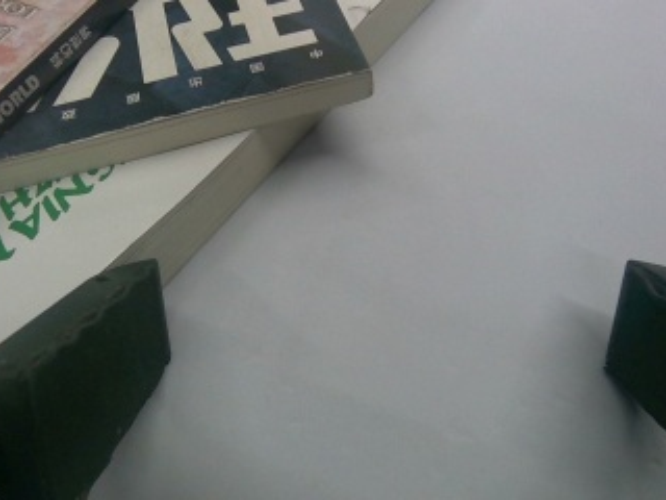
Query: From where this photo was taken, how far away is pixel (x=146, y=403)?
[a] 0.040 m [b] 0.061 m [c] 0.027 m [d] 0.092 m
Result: d
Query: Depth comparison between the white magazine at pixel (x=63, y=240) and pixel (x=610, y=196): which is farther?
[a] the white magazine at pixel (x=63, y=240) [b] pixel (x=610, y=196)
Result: b
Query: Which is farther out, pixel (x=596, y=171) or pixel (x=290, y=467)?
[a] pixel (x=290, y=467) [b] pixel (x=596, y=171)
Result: b
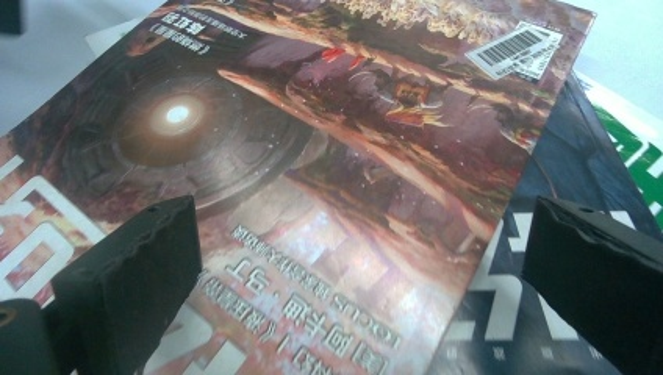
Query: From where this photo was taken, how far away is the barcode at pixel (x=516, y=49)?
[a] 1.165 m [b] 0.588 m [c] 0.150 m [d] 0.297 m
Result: c
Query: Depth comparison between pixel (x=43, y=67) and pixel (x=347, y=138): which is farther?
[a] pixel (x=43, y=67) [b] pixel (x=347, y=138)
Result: a
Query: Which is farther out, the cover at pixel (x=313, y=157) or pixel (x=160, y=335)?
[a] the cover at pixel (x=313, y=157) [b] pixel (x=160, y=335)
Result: a
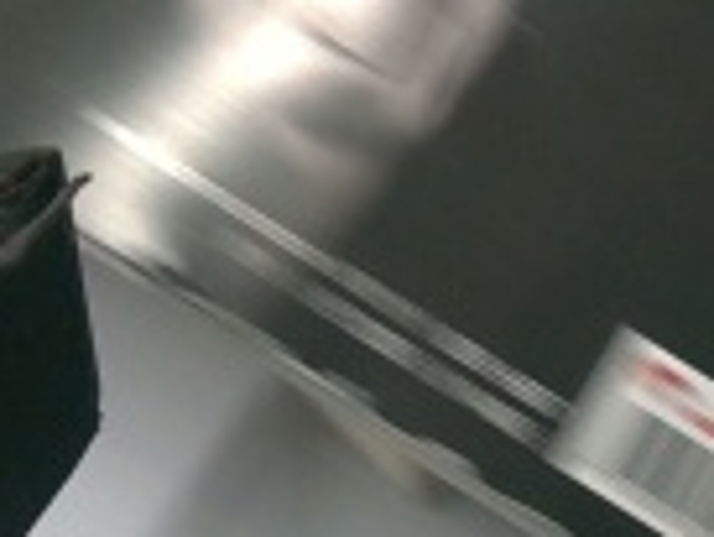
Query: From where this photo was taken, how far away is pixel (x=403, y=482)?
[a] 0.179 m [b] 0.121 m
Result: b
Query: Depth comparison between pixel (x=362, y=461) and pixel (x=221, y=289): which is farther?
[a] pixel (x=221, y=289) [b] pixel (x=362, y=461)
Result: b
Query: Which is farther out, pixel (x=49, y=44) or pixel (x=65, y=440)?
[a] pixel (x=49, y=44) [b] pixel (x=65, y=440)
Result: a
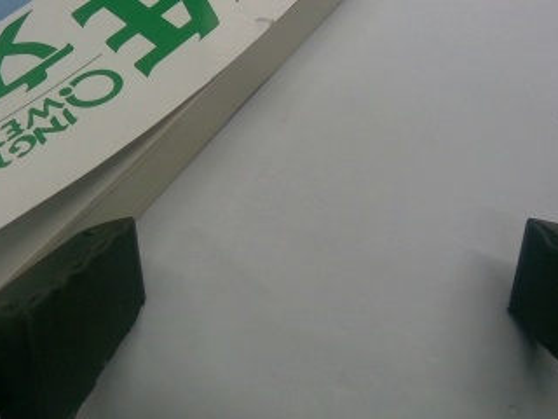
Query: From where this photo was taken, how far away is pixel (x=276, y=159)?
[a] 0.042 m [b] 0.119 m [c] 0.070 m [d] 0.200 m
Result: b
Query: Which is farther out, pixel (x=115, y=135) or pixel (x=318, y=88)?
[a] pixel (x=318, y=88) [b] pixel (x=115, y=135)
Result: a
